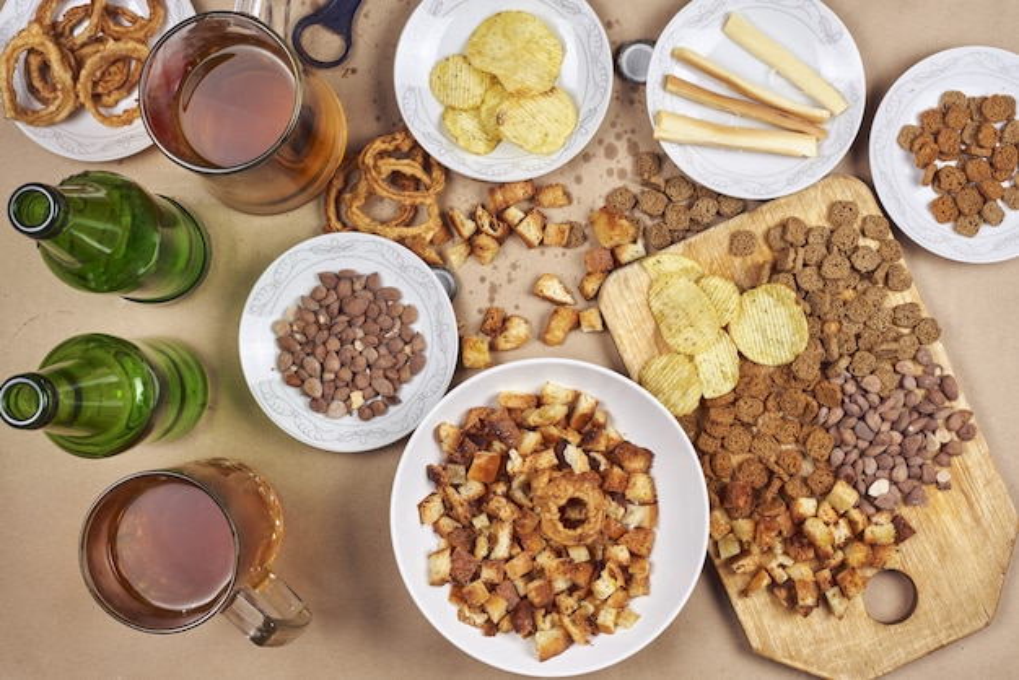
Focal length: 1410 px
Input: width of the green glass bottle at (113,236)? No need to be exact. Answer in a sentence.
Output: The width of the green glass bottle at (113,236) is 72 millimeters.
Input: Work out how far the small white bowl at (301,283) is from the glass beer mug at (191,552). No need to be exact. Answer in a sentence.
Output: The glass beer mug at (191,552) lies at a distance from the small white bowl at (301,283) of about 188 millimeters.
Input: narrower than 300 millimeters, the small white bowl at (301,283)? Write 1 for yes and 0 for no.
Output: 1
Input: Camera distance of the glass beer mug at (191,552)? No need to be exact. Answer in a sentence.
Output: The distance from the camera to the glass beer mug at (191,552) is 874 millimeters.
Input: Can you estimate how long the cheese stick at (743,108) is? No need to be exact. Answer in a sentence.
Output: Based on the photo, the length of the cheese stick at (743,108) is estimated at 111 millimeters.
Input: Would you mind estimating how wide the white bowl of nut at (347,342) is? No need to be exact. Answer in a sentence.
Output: The span of the white bowl of nut at (347,342) from edge to edge is 144 millimeters.
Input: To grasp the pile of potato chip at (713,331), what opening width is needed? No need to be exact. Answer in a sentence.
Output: The span of the pile of potato chip at (713,331) from edge to edge is 111 millimeters.
